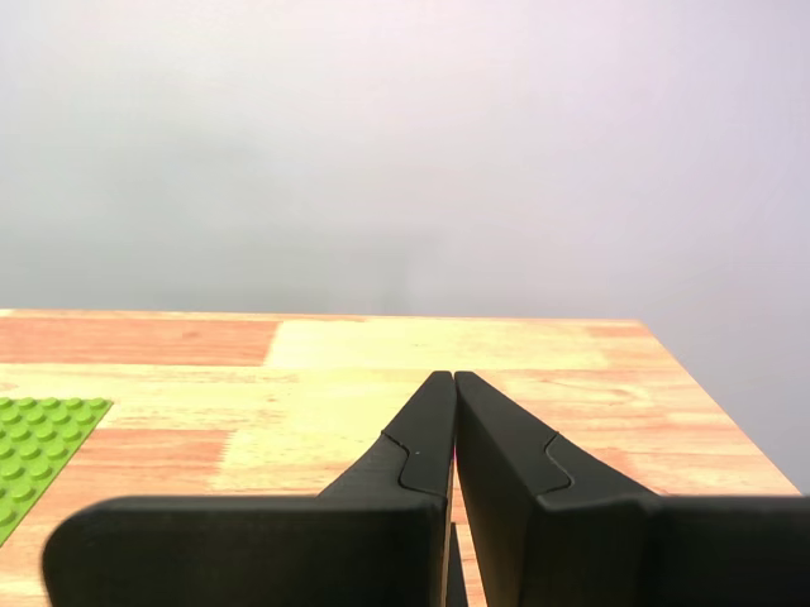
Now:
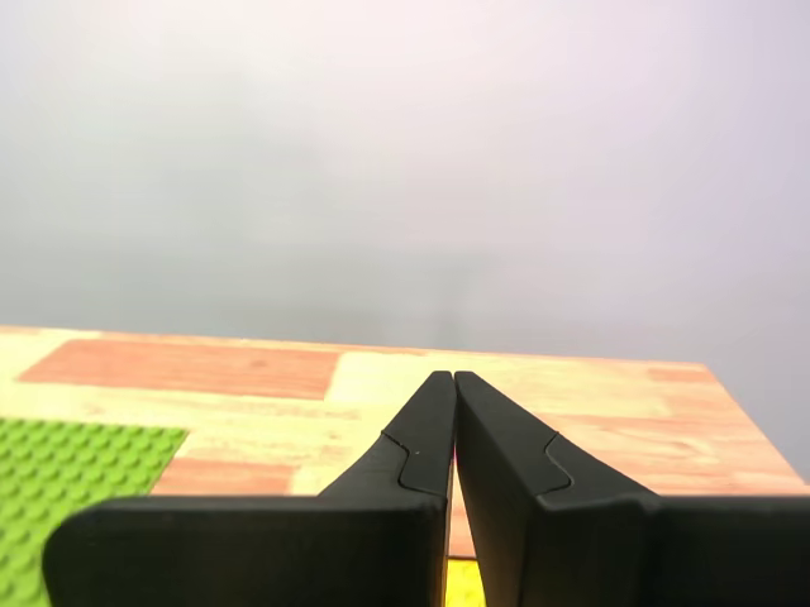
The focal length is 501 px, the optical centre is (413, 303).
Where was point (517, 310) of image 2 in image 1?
[462, 290]
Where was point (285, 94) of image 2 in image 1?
[217, 68]
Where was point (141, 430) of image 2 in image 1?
[57, 403]
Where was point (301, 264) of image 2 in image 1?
[241, 249]
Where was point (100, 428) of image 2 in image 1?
[10, 402]
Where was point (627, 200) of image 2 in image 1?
[564, 177]
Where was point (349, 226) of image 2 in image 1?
[290, 208]
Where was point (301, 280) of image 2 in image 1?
[241, 265]
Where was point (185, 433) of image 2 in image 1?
[108, 403]
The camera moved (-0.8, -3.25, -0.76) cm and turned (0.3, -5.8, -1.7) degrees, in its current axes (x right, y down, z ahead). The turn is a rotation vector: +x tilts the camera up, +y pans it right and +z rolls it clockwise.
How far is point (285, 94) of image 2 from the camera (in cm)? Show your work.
Match in image 1: (217, 68)
Lens distortion: small
Without the rotation = (217, 68) rotated by (-0.3, 5.8, 1.7) degrees = (280, 74)
Disparity in y = 74 - 94 = -20 px
Pixels from centre = 74 - 303 = -229 px
Depth = (focal length * move down - pixels from centre * move ahead) / disparity = (501 * (-3.25) - (-229) * (-0.76)) / (-20) = (-1628.25 - 174.04) / (-20) = -1802.29 / (-20) = 90.1 cm
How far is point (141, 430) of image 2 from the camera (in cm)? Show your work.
Match in image 1: (57, 403)
Lens distortion: small
Without the rotation = (57, 403) rotated by (-0.3, 5.8, 1.7) degrees = (126, 390)
Disparity in y = 390 - 430 = -40 px
Pixels from centre = 390 - 303 = 87 px
Depth = (focal length * move down - pixels from centre * move ahead) / disparity = (501 * (-3.25) - 87 * (-0.76)) / (-40) = (-1628.25 - (-66.12)) / (-40) = -1562.13 / (-40) = 39.1 cm
